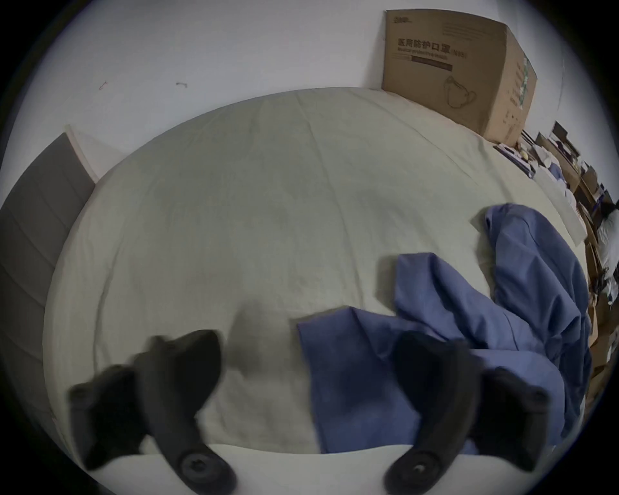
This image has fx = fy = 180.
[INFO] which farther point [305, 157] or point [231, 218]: Point [305, 157]
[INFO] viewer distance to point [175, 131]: 0.44 m
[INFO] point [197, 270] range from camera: 0.13 m
